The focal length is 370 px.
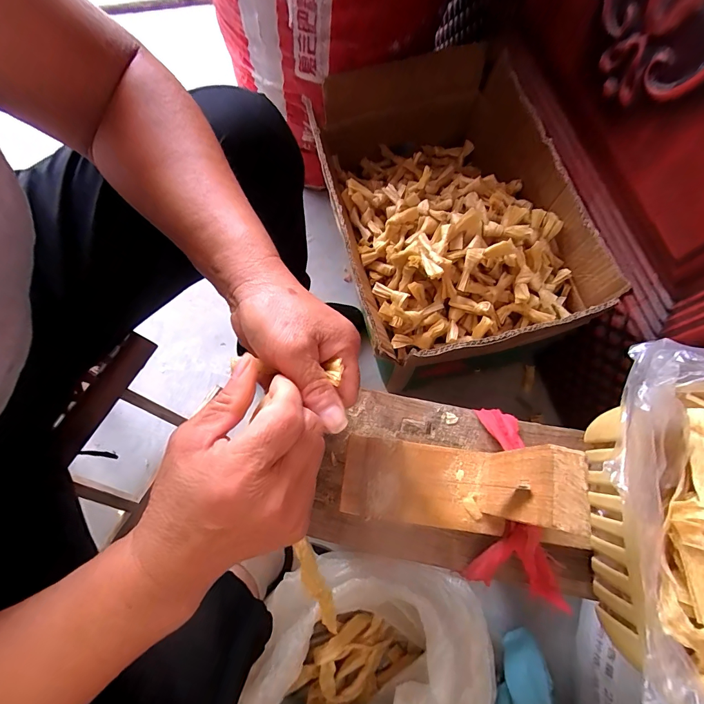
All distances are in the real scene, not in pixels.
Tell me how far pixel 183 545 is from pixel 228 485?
0.152ft

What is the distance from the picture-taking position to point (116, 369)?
0.418m

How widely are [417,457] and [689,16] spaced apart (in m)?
0.448

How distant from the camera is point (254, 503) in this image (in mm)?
176

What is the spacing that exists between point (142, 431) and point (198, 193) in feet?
1.796

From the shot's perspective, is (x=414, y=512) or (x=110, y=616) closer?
(x=110, y=616)

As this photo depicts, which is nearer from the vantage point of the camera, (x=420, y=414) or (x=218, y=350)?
(x=420, y=414)

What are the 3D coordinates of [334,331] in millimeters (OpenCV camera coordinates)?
(-11, -13, 233)

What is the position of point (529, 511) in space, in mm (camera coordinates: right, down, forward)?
(99, 89, 208)

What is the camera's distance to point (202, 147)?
0.869ft

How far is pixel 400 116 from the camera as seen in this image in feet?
2.209

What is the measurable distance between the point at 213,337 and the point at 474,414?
0.565 m

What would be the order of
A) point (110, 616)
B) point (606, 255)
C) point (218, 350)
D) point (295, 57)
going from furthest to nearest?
point (218, 350), point (295, 57), point (606, 255), point (110, 616)

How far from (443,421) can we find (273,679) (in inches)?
14.06

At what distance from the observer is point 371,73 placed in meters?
0.574

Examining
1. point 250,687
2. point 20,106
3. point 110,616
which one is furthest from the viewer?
point 250,687

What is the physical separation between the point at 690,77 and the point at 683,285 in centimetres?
19.4

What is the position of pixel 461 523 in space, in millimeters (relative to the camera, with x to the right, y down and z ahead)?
(82, 128, 276)

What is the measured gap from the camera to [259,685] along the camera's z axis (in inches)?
16.40

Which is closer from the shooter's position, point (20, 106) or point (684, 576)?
point (684, 576)

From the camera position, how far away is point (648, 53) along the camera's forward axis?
0.358m

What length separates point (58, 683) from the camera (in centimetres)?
17.7

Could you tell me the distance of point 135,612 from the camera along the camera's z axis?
184mm
